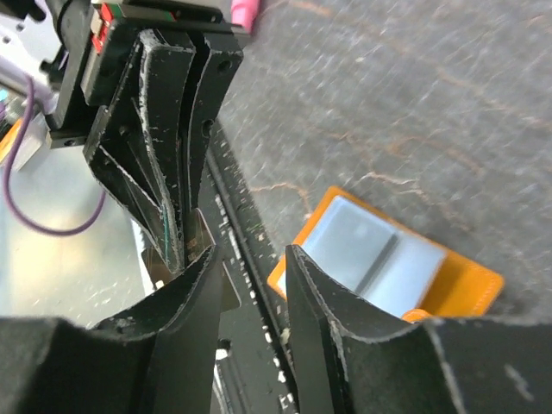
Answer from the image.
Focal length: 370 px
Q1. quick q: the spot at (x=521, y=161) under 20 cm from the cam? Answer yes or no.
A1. No

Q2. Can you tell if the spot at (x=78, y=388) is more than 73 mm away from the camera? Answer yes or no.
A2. No

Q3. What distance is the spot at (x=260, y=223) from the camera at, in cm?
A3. 36.5 cm

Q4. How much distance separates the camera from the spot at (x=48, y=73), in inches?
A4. 13.9 in

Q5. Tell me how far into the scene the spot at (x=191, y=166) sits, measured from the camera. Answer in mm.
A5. 188 mm

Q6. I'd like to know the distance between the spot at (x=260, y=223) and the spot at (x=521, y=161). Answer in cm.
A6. 21.6 cm

